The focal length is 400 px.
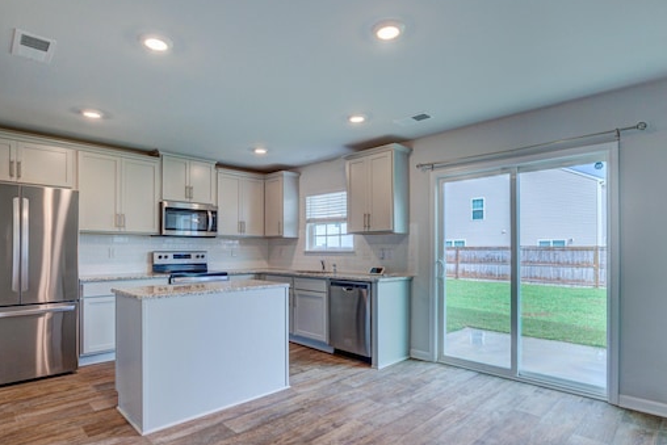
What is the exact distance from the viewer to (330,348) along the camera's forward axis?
4.52m

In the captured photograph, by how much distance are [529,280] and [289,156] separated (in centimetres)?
311

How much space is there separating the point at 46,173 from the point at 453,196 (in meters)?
4.19

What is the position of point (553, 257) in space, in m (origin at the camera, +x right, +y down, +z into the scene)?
(1.89, 0.31, 3.54)

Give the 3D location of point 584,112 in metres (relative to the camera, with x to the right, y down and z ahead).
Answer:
(2.00, -0.87, 3.35)

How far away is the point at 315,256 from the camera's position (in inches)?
219

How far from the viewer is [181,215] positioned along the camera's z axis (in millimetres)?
4901

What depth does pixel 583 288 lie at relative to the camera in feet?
11.1

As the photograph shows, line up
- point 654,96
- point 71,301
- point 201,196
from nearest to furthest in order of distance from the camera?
point 654,96 < point 71,301 < point 201,196

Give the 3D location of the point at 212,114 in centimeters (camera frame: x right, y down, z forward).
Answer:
(-110, -97, 357)

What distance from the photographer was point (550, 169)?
3.62 metres

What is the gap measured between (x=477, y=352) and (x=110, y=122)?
4210mm

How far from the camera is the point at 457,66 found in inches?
108

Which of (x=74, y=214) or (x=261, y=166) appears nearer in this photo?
(x=74, y=214)

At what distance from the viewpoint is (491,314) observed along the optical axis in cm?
390

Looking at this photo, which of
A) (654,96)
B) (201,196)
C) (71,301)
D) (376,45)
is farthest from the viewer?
(201,196)

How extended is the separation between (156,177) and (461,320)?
3855 mm

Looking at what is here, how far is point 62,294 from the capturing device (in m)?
3.58

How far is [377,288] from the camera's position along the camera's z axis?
158 inches

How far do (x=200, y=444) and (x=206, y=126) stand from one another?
9.26ft

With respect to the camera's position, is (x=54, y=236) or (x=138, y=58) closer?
(x=138, y=58)

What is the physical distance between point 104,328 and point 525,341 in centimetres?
414

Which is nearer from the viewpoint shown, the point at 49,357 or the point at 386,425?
the point at 386,425
